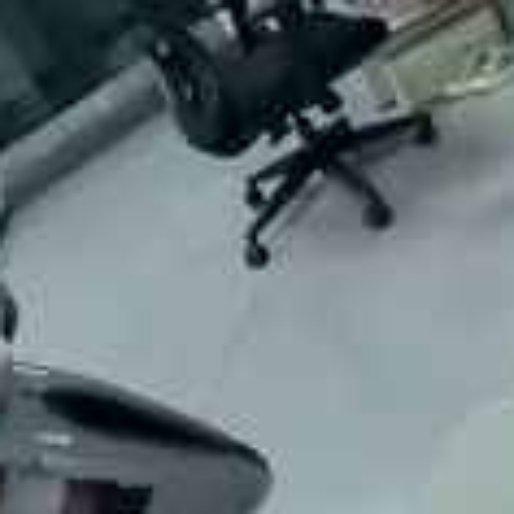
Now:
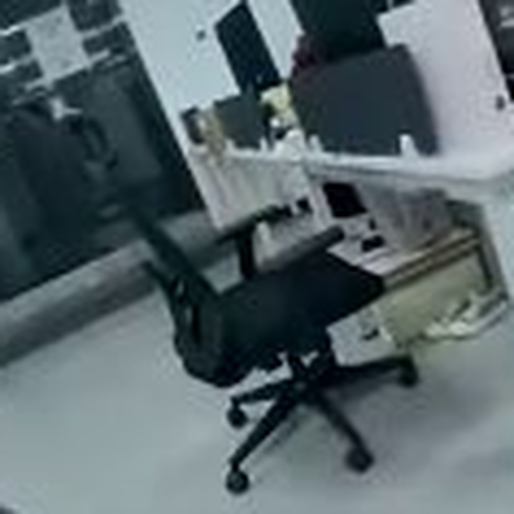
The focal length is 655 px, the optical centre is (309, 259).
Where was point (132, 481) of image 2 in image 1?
[156, 275]
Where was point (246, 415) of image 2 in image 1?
[261, 194]
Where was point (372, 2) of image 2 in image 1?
out of view
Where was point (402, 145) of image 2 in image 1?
out of view
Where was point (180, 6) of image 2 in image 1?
out of view
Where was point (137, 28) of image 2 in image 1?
out of view
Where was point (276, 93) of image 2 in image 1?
out of view
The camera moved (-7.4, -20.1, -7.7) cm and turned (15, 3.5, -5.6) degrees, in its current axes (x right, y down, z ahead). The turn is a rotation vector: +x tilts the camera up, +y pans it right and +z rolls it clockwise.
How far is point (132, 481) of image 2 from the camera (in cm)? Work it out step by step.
Same point in image 1: (156, 275)
Lens distortion: too large to triangulate
Depth ≈ 212.5 cm
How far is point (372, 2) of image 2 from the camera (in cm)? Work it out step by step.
Same point in image 1: out of view, so can't triangulate
Depth ≈ 145.7 cm
